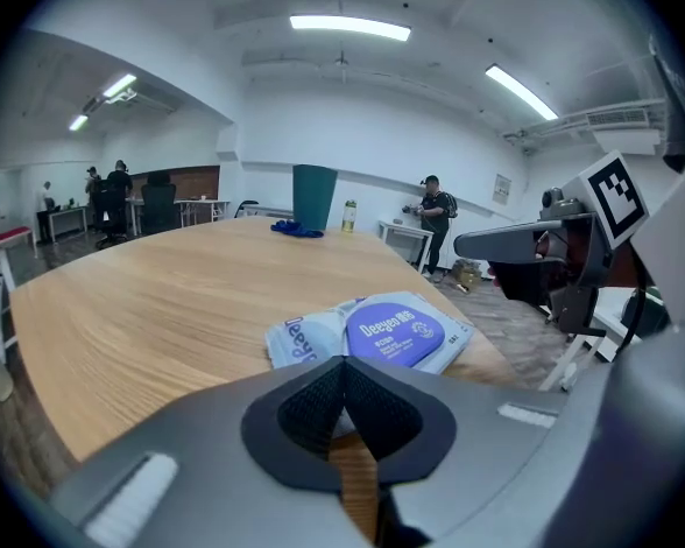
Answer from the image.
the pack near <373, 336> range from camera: 14cm
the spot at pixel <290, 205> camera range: 287cm
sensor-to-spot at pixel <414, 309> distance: 18cm
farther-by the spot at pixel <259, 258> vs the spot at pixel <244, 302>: 15cm
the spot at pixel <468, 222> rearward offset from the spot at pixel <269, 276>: 261cm
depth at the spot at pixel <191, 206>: 264cm
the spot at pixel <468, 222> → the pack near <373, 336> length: 381cm
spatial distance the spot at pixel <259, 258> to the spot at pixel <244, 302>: 17cm
